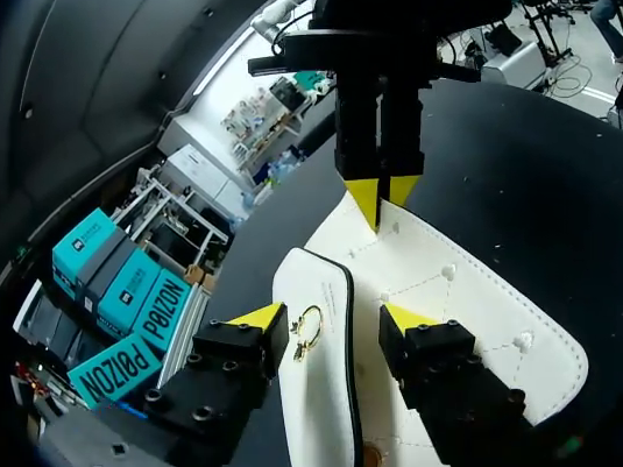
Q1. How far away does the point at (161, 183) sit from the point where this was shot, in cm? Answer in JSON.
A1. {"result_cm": 362.6}

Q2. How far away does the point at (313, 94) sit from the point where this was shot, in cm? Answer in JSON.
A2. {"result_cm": 178.9}

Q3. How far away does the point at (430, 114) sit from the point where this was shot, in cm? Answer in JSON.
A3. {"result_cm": 29.7}

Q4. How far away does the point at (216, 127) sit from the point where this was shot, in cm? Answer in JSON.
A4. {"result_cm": 463.5}

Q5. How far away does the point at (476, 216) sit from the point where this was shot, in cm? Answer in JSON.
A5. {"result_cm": 15.5}

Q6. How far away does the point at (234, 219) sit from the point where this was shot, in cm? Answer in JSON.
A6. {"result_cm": 383.8}

